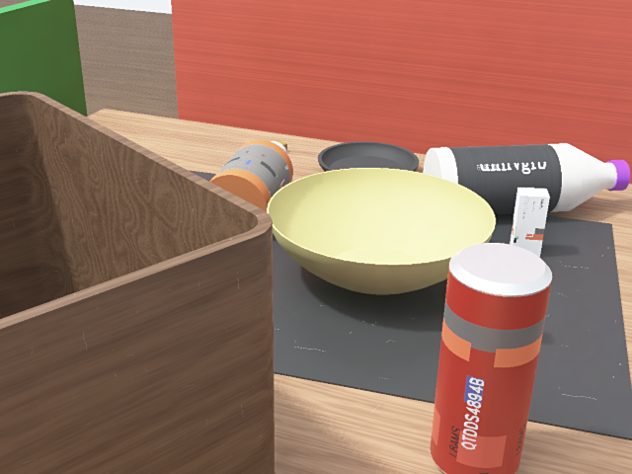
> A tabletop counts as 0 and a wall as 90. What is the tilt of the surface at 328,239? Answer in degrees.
35°
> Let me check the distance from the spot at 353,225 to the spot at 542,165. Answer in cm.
19.1 cm
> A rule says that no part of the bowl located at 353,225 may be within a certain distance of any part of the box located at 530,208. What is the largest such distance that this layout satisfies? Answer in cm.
3.5 cm
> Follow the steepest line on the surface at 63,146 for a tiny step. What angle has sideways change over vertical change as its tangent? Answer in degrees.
0°
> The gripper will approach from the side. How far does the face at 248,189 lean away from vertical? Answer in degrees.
0°
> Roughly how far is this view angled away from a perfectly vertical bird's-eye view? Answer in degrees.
63°
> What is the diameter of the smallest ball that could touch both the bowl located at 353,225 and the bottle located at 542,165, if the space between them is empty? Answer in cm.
1.9 cm
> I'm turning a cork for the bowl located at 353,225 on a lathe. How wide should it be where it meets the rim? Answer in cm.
18.2 cm
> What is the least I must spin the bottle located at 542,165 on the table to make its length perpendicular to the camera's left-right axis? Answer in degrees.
82°
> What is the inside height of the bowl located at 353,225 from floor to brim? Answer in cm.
5.5 cm
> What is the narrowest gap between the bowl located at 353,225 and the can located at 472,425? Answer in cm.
10.8 cm
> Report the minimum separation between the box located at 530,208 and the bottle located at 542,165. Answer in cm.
4.4 cm
